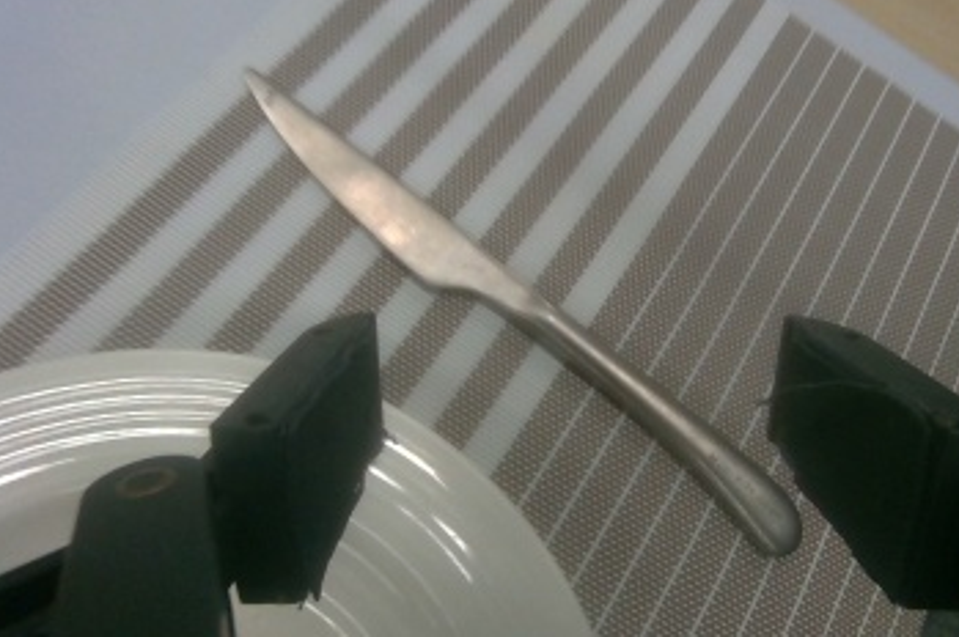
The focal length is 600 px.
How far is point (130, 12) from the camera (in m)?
0.200
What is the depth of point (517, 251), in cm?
20.3
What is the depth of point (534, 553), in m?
0.146
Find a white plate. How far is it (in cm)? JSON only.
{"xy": [64, 432], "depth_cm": 14.0}
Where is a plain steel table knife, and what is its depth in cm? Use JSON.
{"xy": [517, 297], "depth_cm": 19.7}
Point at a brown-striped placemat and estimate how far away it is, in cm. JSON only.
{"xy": [817, 212], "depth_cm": 22.9}
